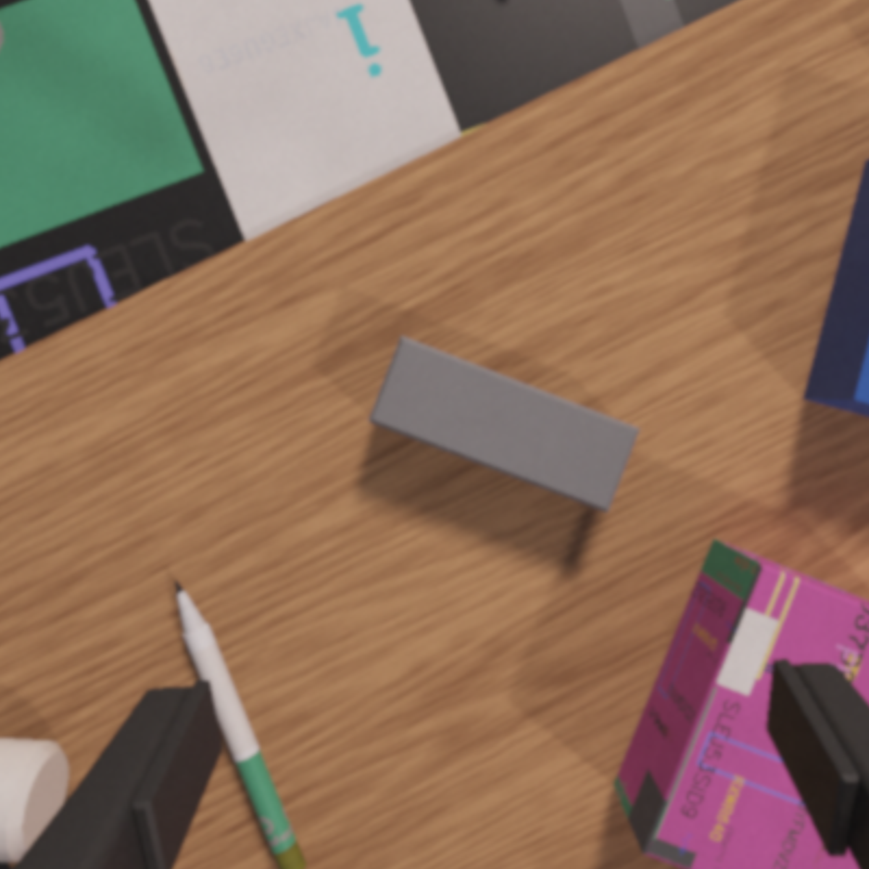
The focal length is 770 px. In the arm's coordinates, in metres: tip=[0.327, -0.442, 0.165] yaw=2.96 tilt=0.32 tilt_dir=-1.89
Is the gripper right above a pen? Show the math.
Pen: pixel (242, 739)
Where the gripper would land: (469, 537)
Error right in the image ≈ -0.065 m
Error up in the image ≈ -0.053 m
Image right, in the arm's axes = (cos(yaw), sin(yaw)) = (cos(2.96), sin(2.96)) = (-0.984, 0.181)
Image up, in the arm's axes = (-sin(yaw), cos(yaw)) = (-0.181, -0.984)
Move = error right · image right + error up · image up = -0.065 · (-0.984, 0.181) + (-0.053) · (-0.181, -0.984) = (0.074, 0.040) m
Target = tip + move = (0.327, -0.442) + (0.074, 0.040) = (0.401, -0.402) m
Distance to move = √(0.074² + 0.040²) = 0.084 m
Lined up (within 0.02 m)? 0.084 ≥ 0.02, so no
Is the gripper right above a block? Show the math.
Block: pixel (502, 424)
Where the gripper would land: (469, 537)
Error right in the image ≈ 0.010 m
Error up in the image ≈ 0.033 m
Image right, in the arm's axes = (cos(yaw), sin(yaw)) = (cos(2.96), sin(2.96)) = (-0.984, 0.181)
Image up, in the arm's axes = (-sin(yaw), cos(yaw)) = (-0.181, -0.984)
Move = error right · image right + error up · image up = 0.010 · (-0.984, 0.181) + 0.033 · (-0.181, -0.984) = (-0.016, -0.031) m
Target = tip + move = (0.327, -0.442) + (-0.016, -0.031) = (0.311, -0.473) m
Distance to move = √((-0.016)² + (-0.031)²) = 0.035 m
Lined up (within 0.02 m)? 0.035 ≥ 0.02, so no
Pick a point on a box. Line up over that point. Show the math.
Box: pixel (722, 754)
Where the gripper would land: (469, 537)
Error right in the image ≈ 0.061 m
Error up in the image ≈ -0.051 m
Image right, in the arm's axes = (cos(yaw), sin(yaw)) = (cos(2.96), sin(2.96)) = (-0.984, 0.181)
Image up, in the arm's axes = (-sin(yaw), cos(yaw)) = (-0.181, -0.984)
Move = error right · image right + error up · image up = 0.061 · (-0.984, 0.181) + (-0.051) · (-0.181, -0.984) = (-0.051, 0.061) m
Target = tip + move = (0.327, -0.442) + (-0.051, 0.061) = (0.276, -0.381) m
Distance to move = √((-0.051)² + 0.061²) = 0.080 m
Lined up already (within 0.02 m)? 0.080 ≥ 0.02, so no
